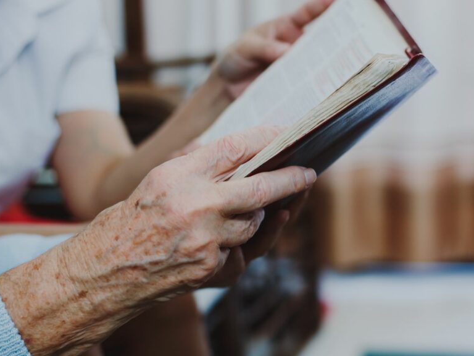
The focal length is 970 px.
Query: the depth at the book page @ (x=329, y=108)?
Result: Around 63.2cm.
